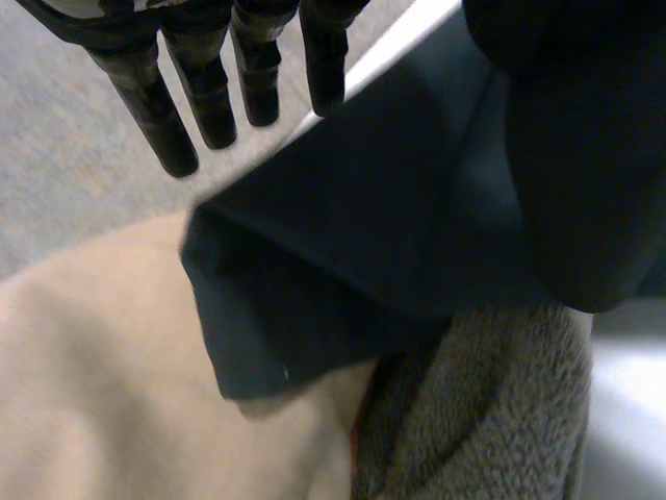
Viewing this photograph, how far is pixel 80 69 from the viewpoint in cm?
50.4

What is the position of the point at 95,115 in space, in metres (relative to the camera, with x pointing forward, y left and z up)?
(0.523, 0.308, 0.179)

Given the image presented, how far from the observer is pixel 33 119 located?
0.495m

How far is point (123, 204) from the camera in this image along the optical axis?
56.5 centimetres

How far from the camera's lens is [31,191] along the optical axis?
51.3 centimetres

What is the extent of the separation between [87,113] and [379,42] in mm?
449

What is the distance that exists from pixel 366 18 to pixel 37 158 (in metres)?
0.522

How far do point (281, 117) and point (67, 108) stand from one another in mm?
285

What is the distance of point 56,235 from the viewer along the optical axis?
1.764 ft

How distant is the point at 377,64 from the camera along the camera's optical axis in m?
0.595

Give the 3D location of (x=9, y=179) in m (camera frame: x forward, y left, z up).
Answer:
(0.499, 0.400, 0.091)

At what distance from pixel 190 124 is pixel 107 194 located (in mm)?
149

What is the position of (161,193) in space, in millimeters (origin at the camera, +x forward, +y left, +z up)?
(584, 247, 86)

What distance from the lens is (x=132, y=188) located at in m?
0.565

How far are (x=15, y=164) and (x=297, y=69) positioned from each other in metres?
0.400

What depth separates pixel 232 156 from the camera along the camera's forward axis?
61.7cm

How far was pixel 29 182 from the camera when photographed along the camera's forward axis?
0.509 meters
